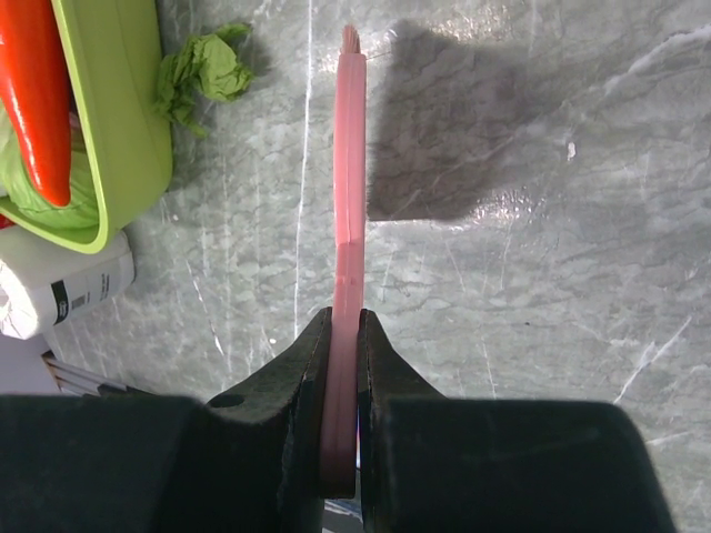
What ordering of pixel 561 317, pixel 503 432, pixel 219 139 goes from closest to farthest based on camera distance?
pixel 503 432
pixel 561 317
pixel 219 139

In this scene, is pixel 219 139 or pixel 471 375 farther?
pixel 219 139

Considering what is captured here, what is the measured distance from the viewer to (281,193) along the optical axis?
1.034 feet

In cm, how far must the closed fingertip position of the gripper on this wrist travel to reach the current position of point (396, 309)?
15.9

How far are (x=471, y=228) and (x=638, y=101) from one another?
9.9 centimetres

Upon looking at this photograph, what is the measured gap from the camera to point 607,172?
0.20 m

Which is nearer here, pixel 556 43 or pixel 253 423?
pixel 253 423

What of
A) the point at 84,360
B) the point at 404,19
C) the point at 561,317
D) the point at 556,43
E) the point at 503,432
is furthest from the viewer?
the point at 84,360

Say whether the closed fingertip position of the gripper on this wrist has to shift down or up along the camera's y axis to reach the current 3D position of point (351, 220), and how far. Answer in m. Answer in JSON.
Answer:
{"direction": "up", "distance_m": 0.033}

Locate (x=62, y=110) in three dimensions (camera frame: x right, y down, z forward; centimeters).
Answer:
(-18.7, -9.5, 26.8)

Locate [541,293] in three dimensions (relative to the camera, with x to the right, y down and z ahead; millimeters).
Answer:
(100, 17, 245)

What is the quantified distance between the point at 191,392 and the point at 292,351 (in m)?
0.50

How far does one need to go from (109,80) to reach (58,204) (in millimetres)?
96

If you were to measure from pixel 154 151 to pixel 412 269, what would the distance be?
214mm

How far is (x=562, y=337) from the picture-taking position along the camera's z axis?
24.9cm

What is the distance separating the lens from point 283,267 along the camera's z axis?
0.35m

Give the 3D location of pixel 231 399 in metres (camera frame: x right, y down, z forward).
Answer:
(-0.022, 0.022, 0.072)

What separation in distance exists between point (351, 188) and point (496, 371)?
0.19 m

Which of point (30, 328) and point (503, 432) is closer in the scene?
point (503, 432)

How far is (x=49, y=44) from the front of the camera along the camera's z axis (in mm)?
245

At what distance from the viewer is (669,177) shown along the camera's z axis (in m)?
0.19

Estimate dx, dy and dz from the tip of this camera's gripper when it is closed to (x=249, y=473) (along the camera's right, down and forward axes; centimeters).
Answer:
(-0.7, 0.4, -10.2)

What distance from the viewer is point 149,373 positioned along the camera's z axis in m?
0.58

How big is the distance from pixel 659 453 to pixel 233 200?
0.33 meters

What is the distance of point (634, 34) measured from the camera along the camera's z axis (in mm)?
176

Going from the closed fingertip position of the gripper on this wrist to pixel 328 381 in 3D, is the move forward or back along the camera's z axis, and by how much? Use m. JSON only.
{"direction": "back", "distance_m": 0.058}

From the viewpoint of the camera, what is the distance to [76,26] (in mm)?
238
